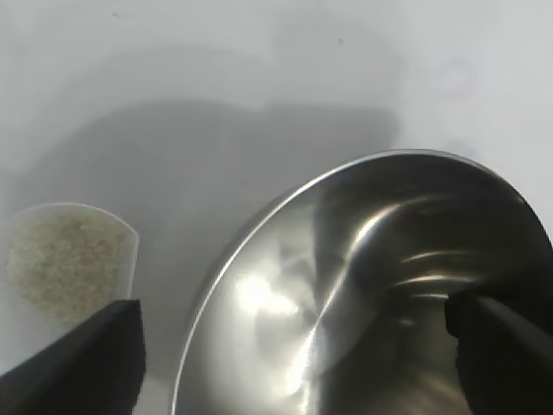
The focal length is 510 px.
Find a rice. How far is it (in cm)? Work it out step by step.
Pixel: (62, 261)
Edge pixels: (53, 318), (75, 209)
Size in the image = sqrt((75 - 53)^2 + (318 - 209)^2) = 111 px
True size ≈ 6.0 cm
Distance = focal length * true size / size in the image = 510 * 6.0 / 111 = 27.6 cm
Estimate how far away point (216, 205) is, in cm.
31.6
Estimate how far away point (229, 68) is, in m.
0.316
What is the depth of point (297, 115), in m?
0.333
